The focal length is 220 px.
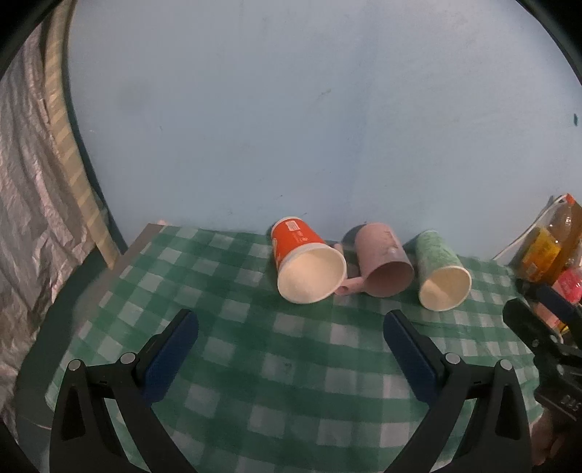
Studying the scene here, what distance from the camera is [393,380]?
20.5 centimetres

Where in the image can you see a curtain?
(33, 204)

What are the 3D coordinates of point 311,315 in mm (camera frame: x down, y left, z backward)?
(88, -27, -272)

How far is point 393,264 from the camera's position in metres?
0.309

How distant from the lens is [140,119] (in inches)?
10.20

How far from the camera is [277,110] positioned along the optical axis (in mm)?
256

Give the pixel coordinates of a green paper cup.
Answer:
(440, 273)

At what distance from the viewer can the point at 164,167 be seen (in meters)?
0.318

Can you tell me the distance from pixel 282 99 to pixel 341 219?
20.7cm

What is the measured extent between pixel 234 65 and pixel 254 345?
1.145 ft

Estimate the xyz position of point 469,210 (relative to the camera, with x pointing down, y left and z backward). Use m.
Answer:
(-0.064, -0.334, -0.312)

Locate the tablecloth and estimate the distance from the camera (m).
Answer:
(276, 368), 0.215 m

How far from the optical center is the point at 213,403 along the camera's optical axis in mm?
175

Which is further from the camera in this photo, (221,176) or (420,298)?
(221,176)

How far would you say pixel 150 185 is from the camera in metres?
0.341

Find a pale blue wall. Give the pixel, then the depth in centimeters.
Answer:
[291,109], 25.5 centimeters

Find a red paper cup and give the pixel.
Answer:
(306, 258)

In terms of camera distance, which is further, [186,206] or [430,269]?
[186,206]

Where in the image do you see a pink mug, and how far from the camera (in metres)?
[384,262], 0.258 metres

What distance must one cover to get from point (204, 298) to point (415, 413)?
11.82 inches

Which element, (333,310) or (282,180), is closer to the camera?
(333,310)

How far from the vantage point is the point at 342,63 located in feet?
0.673

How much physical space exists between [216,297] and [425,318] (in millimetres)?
297
